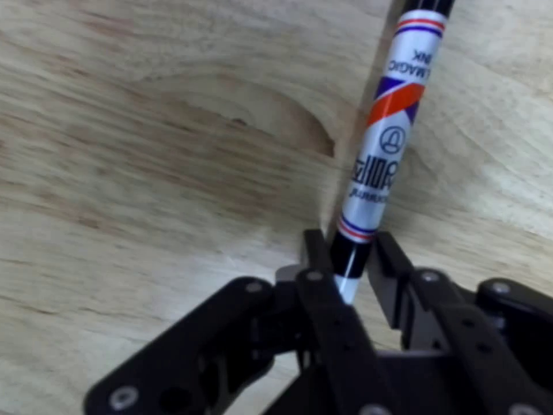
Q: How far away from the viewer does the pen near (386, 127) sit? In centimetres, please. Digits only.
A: 14.6
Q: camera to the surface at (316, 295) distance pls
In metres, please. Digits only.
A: 0.117
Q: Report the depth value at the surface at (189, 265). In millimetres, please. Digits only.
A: 170
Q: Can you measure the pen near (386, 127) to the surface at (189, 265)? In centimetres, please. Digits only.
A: 9.2
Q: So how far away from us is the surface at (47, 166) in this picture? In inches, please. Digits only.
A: 6.0
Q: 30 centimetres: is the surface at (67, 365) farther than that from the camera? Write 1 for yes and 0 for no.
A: 0
